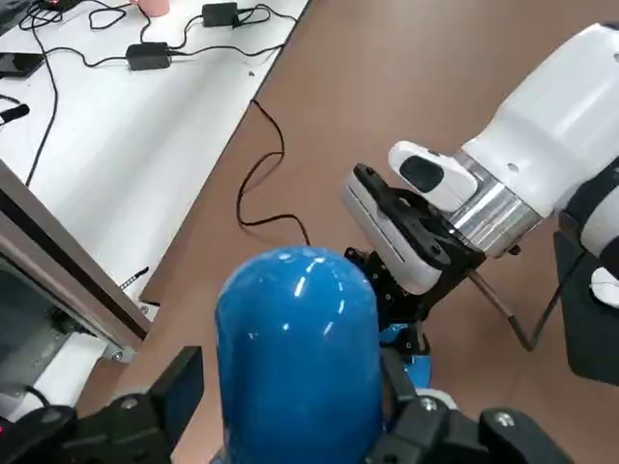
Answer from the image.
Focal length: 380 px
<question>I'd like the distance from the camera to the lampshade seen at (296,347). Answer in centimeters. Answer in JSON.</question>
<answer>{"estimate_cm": 11.3}</answer>
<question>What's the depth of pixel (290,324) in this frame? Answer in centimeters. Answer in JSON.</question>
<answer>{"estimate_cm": 11.3}</answer>
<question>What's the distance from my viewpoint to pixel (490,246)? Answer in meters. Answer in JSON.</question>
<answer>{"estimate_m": 0.284}</answer>
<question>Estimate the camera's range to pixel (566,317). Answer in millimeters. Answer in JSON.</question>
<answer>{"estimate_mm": 451}</answer>
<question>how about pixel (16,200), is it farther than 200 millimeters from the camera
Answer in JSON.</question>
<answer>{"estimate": true}</answer>
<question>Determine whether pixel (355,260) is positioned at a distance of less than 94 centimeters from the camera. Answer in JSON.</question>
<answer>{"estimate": true}</answer>
